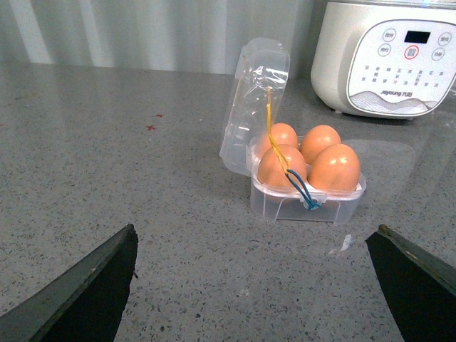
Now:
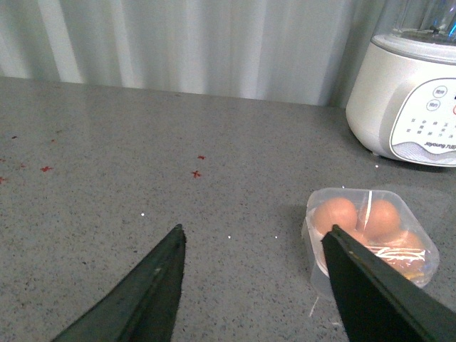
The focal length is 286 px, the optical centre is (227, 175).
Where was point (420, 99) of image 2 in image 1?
[371, 44]
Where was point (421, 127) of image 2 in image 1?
[375, 74]
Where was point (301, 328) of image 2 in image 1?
[231, 242]
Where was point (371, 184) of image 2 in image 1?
hidden
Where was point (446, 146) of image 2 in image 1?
[402, 94]
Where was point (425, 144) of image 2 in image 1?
[381, 93]
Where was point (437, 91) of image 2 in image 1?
[387, 35]
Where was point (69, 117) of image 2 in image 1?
[31, 87]
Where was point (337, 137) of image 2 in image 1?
[302, 100]
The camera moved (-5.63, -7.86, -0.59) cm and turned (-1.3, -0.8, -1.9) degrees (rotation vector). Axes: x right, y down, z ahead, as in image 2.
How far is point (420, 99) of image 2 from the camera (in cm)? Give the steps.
Match in image 1: (371, 44)
Lens distortion: small
With the camera's turn undone = (371, 44) rotated by (1.3, 0.8, 1.9) degrees = (382, 40)
Shift in y = 40 - 99 = -59 px
Pixels from centre = 40 - 175 = -135 px
Depth = (focal length * move down - pixels from centre * move ahead) / shift = (286 * (-7.86) - (-135) * (-0.59)) / (-59) = (-2247.96 - 79.65) / (-59) = -2327.61 / (-59) = 39.5 cm
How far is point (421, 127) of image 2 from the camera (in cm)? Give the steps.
Match in image 1: (375, 74)
Lens distortion: small
With the camera's turn undone = (375, 74) rotated by (1.3, 0.8, 1.9) degrees = (385, 71)
Shift in y = 71 - 127 = -56 px
Pixels from centre = 71 - 175 = -104 px
Depth = (focal length * move down - pixels from centre * move ahead) / shift = (286 * (-7.86) - (-104) * (-0.59)) / (-56) = (-2247.96 - 61.36) / (-56) = -2309.32 / (-56) = 41.2 cm
